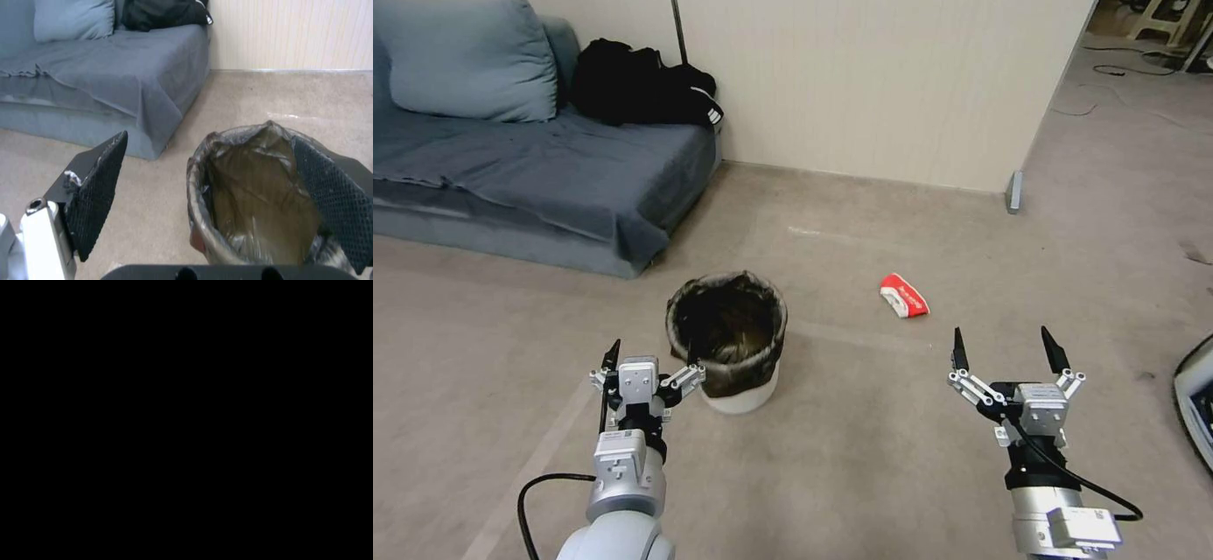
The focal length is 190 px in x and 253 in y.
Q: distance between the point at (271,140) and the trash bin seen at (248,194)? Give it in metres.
Approx. 0.130 meters
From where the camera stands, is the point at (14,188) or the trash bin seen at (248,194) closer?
The trash bin seen at (248,194)
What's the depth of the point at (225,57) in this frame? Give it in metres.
Approx. 1.248 meters
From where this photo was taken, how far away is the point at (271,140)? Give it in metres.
Approx. 0.385 meters
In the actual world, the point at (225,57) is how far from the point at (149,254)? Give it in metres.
Approx. 1.032 meters
